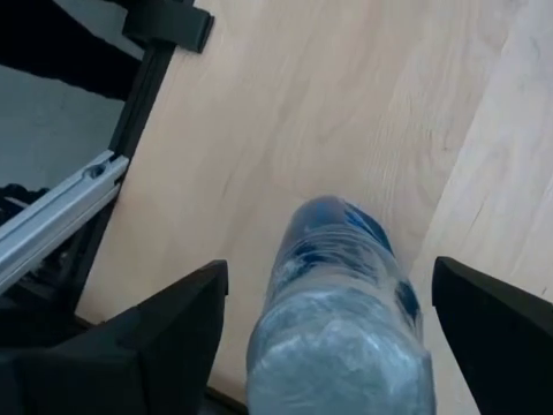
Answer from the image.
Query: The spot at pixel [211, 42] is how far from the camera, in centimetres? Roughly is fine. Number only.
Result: 24
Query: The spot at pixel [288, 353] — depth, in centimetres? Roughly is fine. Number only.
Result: 6
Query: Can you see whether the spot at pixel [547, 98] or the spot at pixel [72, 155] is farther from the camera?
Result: spot at pixel [72, 155]
